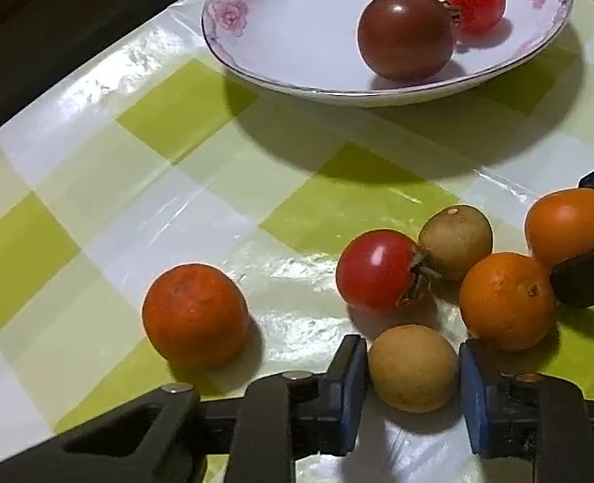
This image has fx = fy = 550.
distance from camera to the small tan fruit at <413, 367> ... 142 mm
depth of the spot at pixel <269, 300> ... 191 mm
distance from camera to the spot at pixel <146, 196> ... 232 mm
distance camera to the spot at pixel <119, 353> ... 189 mm
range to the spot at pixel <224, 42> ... 241 mm
